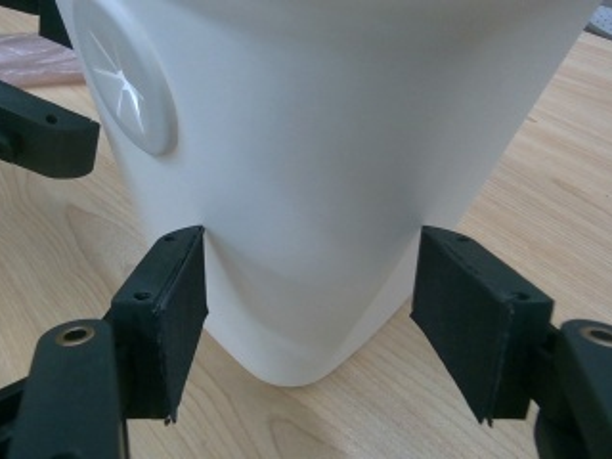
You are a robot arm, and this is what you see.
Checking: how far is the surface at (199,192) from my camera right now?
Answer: The surface at (199,192) sits about 3.6 in away.
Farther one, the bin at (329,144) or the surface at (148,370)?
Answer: That would be the bin at (329,144).
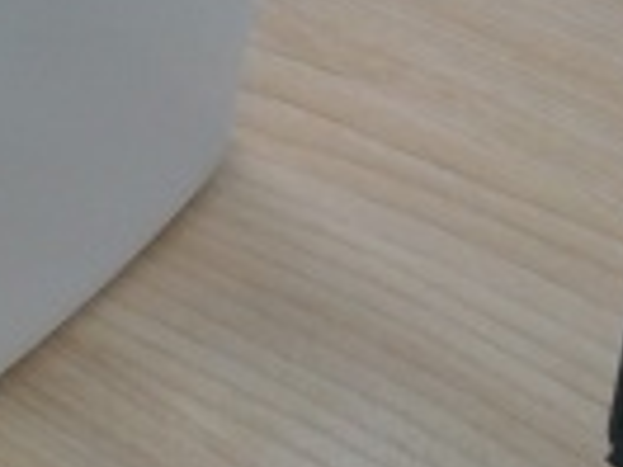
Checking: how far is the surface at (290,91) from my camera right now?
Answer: The surface at (290,91) sits about 8.8 in away.
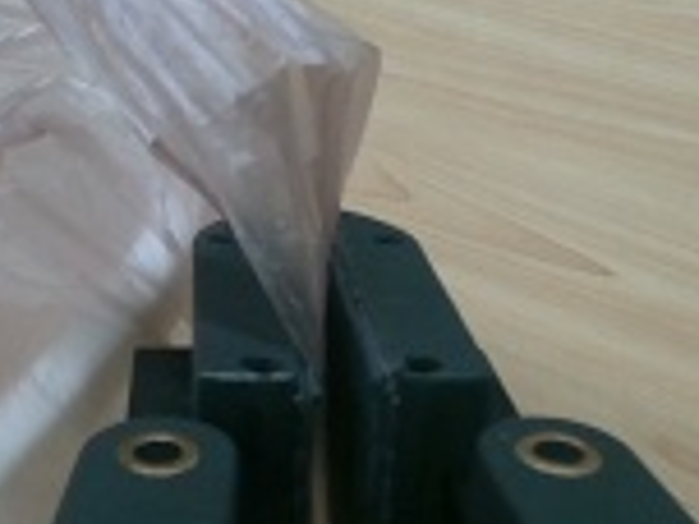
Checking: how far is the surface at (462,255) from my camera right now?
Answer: The surface at (462,255) sits about 13.1 in away.
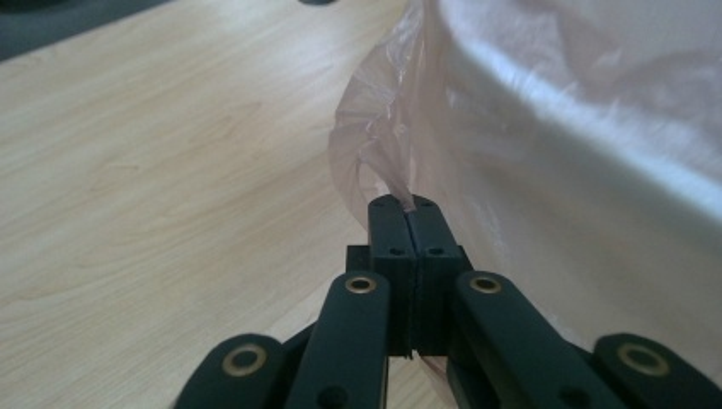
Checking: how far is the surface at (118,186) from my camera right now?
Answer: The surface at (118,186) sits about 9.8 in away.
